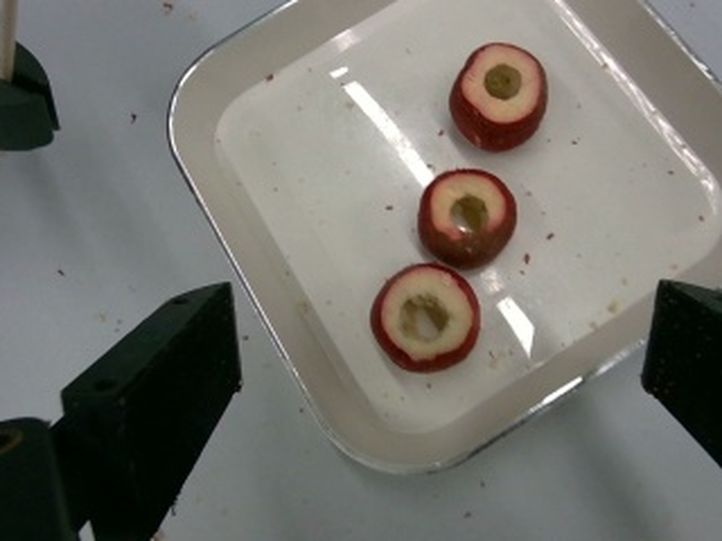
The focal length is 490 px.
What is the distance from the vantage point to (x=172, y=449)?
0.071 meters

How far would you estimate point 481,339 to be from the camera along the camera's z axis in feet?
0.484

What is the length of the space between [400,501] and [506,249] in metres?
0.083

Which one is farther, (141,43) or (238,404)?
(141,43)

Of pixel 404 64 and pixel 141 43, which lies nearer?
pixel 404 64

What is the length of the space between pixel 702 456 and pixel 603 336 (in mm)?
45

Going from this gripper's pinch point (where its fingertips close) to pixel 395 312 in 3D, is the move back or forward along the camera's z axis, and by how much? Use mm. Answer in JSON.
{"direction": "forward", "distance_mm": 22}

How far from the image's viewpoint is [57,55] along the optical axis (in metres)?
0.198

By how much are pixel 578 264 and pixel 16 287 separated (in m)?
0.190

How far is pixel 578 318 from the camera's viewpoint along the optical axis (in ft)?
0.473

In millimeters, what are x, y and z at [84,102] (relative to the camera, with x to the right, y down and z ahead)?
(-104, -64, 192)

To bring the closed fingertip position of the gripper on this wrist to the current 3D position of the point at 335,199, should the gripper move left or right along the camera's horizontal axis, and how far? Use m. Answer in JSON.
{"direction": "left", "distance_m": 0.025}

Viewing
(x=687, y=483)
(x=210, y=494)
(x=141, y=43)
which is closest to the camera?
(x=687, y=483)

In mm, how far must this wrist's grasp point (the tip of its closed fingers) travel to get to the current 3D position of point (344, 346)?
51

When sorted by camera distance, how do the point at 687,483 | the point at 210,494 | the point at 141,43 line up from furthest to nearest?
1. the point at 141,43
2. the point at 210,494
3. the point at 687,483

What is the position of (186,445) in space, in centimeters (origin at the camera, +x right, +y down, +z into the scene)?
(-2.6, 2.6, 7.5)

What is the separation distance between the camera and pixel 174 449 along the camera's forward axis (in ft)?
0.234

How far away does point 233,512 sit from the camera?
0.497 ft

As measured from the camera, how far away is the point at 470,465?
0.471ft

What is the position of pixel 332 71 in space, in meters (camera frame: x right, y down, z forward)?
(-0.010, -0.071, 0.175)

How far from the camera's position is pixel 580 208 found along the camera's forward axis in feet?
0.494

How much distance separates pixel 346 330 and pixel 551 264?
0.220 feet

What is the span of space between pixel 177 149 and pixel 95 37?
7.9 cm

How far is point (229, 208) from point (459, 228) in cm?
7.6

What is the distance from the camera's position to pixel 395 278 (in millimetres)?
138

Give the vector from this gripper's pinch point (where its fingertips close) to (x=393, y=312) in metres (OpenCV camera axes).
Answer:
(-0.008, 0.005, 0.022)

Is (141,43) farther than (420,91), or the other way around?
(141,43)
